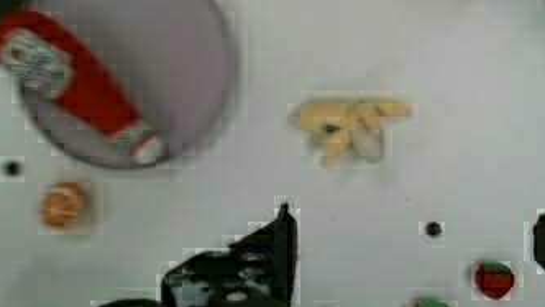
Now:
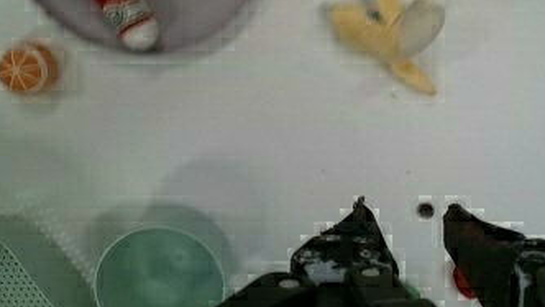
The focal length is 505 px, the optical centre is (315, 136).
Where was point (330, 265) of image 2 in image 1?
on the gripper
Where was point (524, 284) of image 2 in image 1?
on the gripper
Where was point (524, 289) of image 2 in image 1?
on the gripper
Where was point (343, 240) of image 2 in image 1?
on the gripper
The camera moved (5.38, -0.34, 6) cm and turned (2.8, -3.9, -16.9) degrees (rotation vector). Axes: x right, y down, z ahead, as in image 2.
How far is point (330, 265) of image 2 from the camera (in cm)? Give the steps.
Match in image 1: it moves with the camera, so can't triangulate
Estimated depth: about 12.4 cm
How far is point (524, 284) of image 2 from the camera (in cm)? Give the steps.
Match in image 1: it moves with the camera, so can't triangulate
Estimated depth: about 12.2 cm
